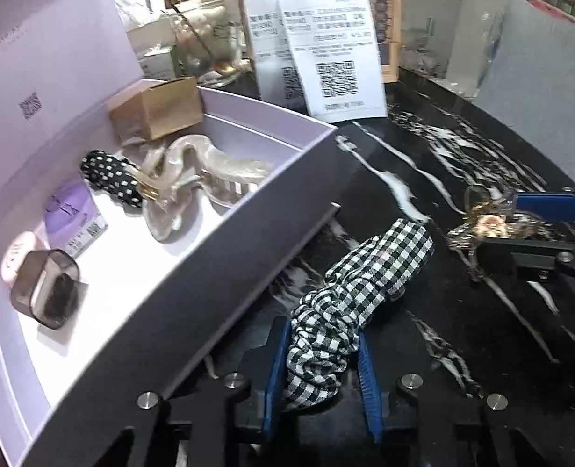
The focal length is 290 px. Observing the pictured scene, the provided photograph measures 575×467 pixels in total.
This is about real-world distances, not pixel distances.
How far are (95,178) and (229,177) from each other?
0.473 ft

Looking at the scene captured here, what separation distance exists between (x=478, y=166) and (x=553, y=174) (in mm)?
105

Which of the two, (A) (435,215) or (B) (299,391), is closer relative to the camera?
(B) (299,391)

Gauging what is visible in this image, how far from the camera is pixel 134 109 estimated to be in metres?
0.17

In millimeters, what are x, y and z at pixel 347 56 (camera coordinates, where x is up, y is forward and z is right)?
(153, 209, 46)

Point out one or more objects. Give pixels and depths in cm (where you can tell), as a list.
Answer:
- open lilac box (247, 226): 11.1 cm
- grey clear case (46, 291)
- glass teapot (204, 20)
- black-and-white checked hair clip (359, 291): 10.4 cm
- polka-dot clip (116, 179): 18.3 cm
- gold carton (158, 107): 16.7 cm

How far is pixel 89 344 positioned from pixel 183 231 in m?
0.09

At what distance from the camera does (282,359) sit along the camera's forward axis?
0.09 m

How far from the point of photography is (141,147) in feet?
0.64

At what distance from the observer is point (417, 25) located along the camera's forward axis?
1.53 meters

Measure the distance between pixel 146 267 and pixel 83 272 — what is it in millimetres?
56

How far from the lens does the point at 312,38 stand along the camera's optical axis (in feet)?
0.66

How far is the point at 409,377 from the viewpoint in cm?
7.2

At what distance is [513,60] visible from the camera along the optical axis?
0.47 m

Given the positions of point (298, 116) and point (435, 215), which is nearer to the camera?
point (298, 116)

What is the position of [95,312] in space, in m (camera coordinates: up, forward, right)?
(-0.045, 0.142, -0.119)

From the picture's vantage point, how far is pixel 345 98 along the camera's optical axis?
0.23m

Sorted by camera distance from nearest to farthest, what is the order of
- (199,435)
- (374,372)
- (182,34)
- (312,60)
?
1. (199,435)
2. (374,372)
3. (312,60)
4. (182,34)
